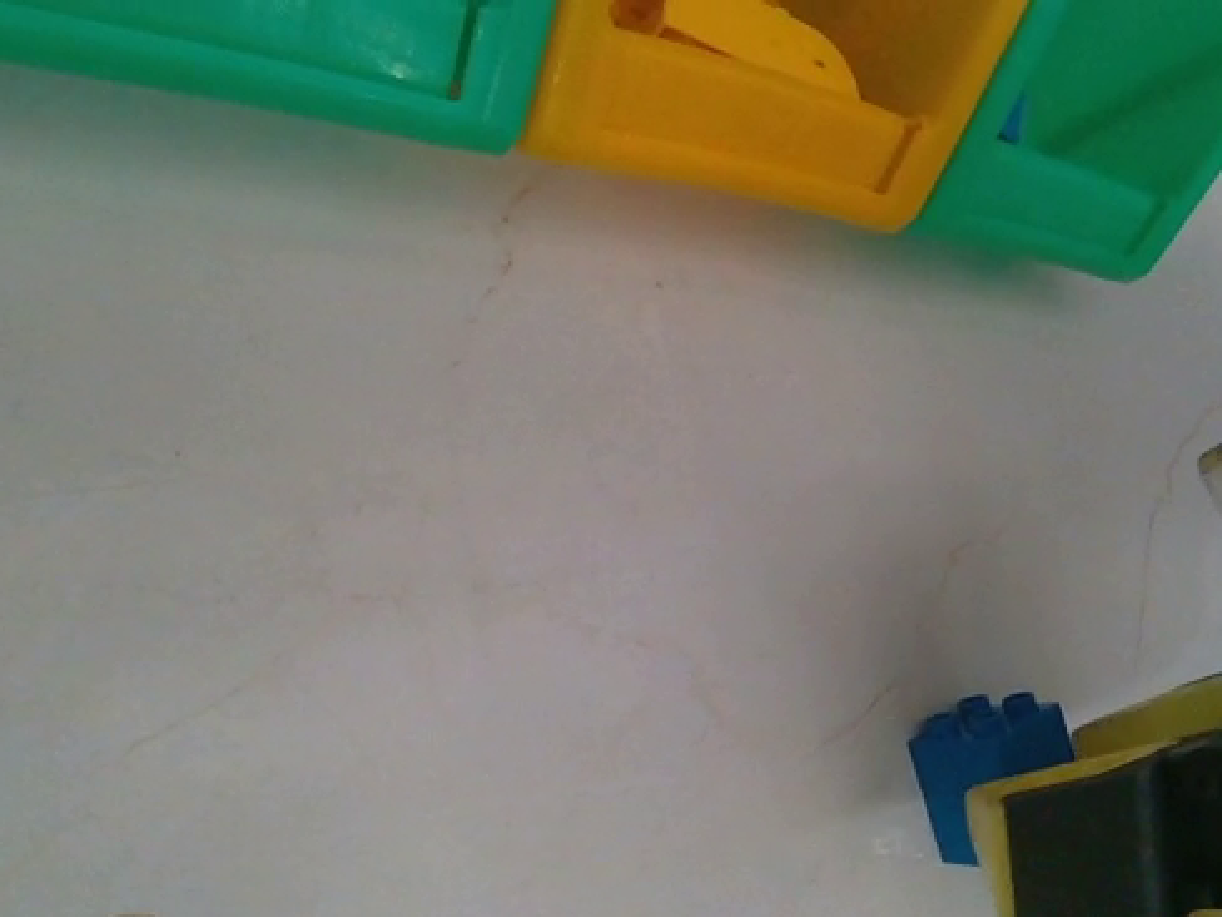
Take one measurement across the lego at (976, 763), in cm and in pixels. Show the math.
True size ≈ 4.5 cm
Edges: (929, 815), (1036, 699)
Size in the image = √((1036 − 929)² + (815 − 699)²) = 158 px
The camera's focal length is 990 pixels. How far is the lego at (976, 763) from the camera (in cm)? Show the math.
Depth = focal length × true size ÷ size in the image = 990 × 4.5 ÷ 158 = 28.2 cm
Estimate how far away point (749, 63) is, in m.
0.225
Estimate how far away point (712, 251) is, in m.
0.272
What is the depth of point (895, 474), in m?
0.301
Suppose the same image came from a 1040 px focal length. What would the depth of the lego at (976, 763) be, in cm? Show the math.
Depth = focal length × true size ÷ size in the image = 1040 × 4.5 ÷ 158 = 29.6 cm
